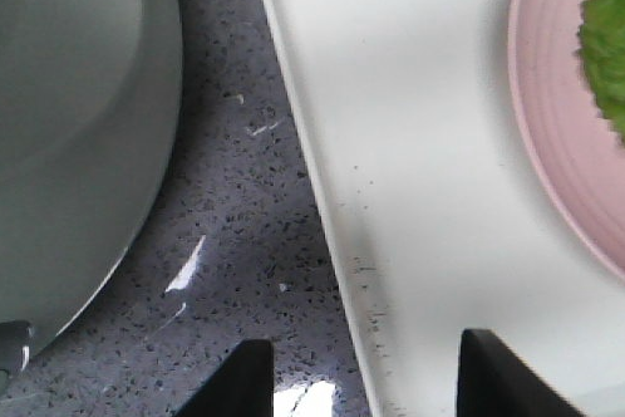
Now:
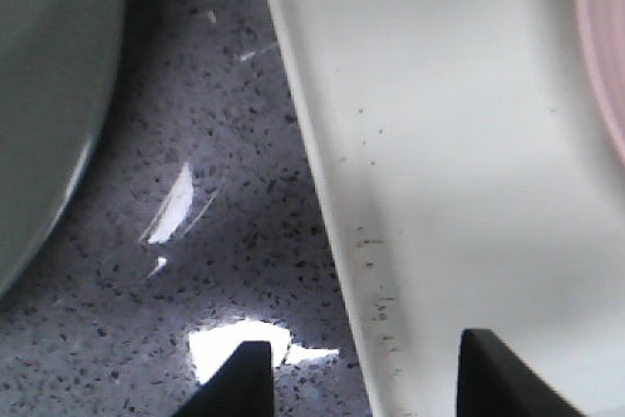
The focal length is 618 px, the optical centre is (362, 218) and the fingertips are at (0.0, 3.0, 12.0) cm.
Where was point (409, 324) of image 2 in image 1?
[397, 334]
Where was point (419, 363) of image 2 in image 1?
[406, 366]
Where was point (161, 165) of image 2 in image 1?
[200, 212]
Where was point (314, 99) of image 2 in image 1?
[320, 159]
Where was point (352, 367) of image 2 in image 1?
[351, 372]
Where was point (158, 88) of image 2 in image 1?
[199, 153]
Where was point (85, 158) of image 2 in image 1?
[149, 204]
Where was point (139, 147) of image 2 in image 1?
[183, 199]
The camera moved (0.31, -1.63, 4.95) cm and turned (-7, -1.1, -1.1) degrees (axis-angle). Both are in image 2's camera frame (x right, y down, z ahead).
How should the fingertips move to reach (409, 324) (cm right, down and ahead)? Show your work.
Same point in image 1: (397, 334)
Lens distortion: small
With the camera's turn undone = (397, 334) rotated by (7, 1.1, 1.1) degrees = (407, 258)
Shift in y = 258 − 324 = -66 px
Pixels from centre = 258 − 218 = 40 px
Depth = (focal length × move down − pixels from centre × move ahead) / shift = (618 × (-1.63) − 40 × 4.95) / (-66) = (-1007.34 − 198) / (-66) = -1205.34 / (-66) = 18.3 cm
Right of the camera = (x − centre x) × depth / focal length = (409 − 362) × 18.3 / 618 = 1.4 cm
Down from the camera = (y − centre y) × depth / focal length = (324 − 218) × 18.3 / 618 = 3.1 cm
From the fingertips = (right, down, depth) − fingertips = (1.4, 3.1, 18.3) − (0.0, 3.0, 12.0) = (1.4, 0.1, 6.3) cm
Is that point where the fingertips would close? no
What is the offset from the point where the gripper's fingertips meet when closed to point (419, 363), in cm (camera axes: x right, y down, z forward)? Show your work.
Same point in image 1: (406, 366)
Lens distortion: small
With the camera's turn undone = (406, 366) rotated by (7, 1.1, 1.1) degrees = (415, 289)
Shift in y = 289 − 363 = -74 px
Pixels from centre = 289 − 218 = 71 px
Depth = (focal length × move down − pixels from centre × move ahead) / shift = (618 × (-1.63) − 71 × 4.95) / (-74) = (-1007.34 − 351.45) / (-74) = -1358.79 / (-74) = 18.4 cm
Right of the camera = (x − centre x) × depth / focal length = (419 − 362) × 18.4 / 618 = 1.7 cm
Down from the camera = (y − centre y) × depth / focal length = (363 − 218) × 18.4 / 618 = 4.3 cm
From the fingertips = (right, down, depth) − fingertips = (1.7, 4.3, 18.4) − (0.0, 3.0, 12.0) = (1.7, 1.3, 6.4) cm
Is that point where the fingertips would close? no
